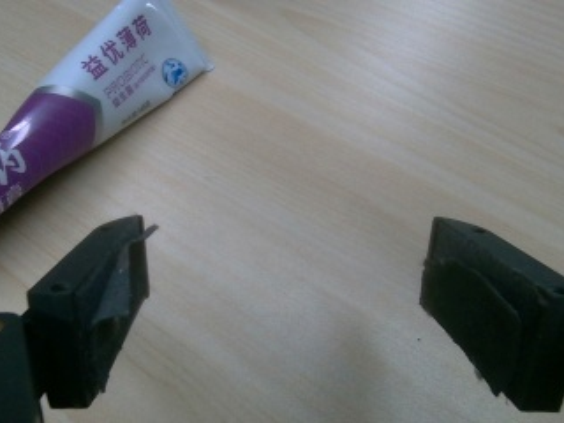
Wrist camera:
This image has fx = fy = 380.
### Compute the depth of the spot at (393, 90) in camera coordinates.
Close to 7.5 inches.

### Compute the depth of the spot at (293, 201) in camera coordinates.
Close to 6.1 inches.

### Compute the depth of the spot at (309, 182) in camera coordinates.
Close to 6.3 inches.

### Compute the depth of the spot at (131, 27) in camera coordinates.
Close to 5.7 inches.

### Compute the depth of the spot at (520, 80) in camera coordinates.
Close to 7.9 inches.

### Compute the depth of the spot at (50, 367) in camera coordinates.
Close to 2.5 inches.

